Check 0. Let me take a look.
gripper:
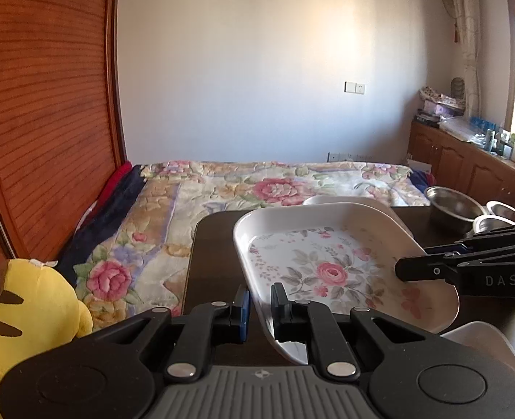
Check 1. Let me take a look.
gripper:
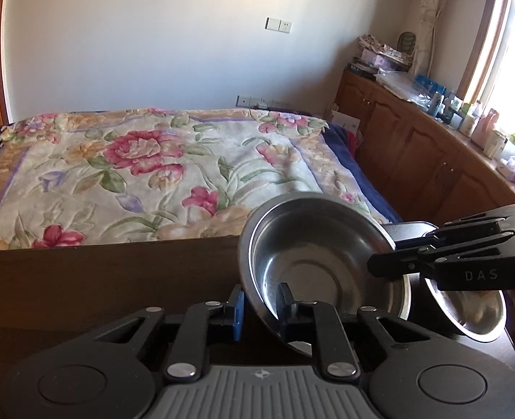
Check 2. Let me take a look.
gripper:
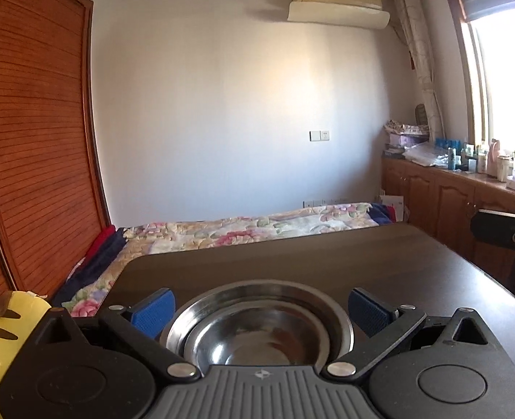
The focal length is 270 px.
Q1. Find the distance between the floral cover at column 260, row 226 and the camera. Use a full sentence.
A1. The camera sees the floral cover at column 260, row 226 at a depth of 56.9 inches.

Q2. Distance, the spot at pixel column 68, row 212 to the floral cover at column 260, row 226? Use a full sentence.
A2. Measured in 3D, the distance from the spot at pixel column 68, row 212 to the floral cover at column 260, row 226 is 38.2 inches.

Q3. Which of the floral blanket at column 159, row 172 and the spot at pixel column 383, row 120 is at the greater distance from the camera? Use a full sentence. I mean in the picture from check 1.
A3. Given the floral blanket at column 159, row 172 and the spot at pixel column 383, row 120, the farther one from the lens is the spot at pixel column 383, row 120.

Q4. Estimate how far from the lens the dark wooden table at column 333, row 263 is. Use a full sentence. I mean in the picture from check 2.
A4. The dark wooden table at column 333, row 263 has a depth from the camera of 18.9 inches.

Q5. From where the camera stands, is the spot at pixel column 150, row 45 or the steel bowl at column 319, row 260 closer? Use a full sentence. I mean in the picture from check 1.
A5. Depth-wise, of the spot at pixel column 150, row 45 and the steel bowl at column 319, row 260, the nearer is the steel bowl at column 319, row 260.

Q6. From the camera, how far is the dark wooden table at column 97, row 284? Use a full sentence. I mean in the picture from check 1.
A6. The distance between the camera and the dark wooden table at column 97, row 284 comes out to 7.0 inches.

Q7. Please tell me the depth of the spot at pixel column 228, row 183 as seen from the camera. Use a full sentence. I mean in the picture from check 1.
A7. The camera sees the spot at pixel column 228, row 183 at a depth of 30.2 inches.

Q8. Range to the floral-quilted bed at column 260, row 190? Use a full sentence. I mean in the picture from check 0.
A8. The distance between the camera and the floral-quilted bed at column 260, row 190 comes out to 44.6 inches.

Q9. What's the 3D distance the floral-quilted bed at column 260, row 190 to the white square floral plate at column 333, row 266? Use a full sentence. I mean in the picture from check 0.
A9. The real-world distance between the floral-quilted bed at column 260, row 190 and the white square floral plate at column 333, row 266 is approximately 37.2 inches.

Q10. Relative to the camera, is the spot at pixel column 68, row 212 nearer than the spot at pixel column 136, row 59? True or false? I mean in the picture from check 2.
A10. True

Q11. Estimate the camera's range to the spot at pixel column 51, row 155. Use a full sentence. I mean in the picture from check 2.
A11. The image puts the spot at pixel column 51, row 155 at a depth of 33.3 inches.

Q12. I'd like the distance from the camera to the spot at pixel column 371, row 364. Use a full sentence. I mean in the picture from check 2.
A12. From the lens, the spot at pixel column 371, row 364 is about 2.3 inches away.

